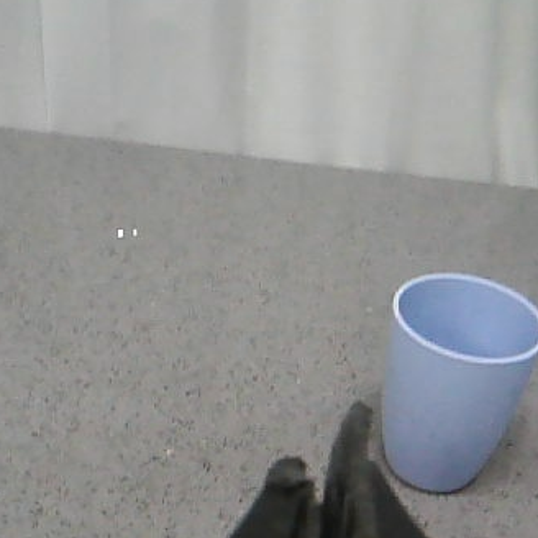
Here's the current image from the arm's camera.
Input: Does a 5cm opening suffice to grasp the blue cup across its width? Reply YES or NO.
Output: NO
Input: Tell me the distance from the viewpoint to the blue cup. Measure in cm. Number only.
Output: 38.2
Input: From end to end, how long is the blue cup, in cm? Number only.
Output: 11.9
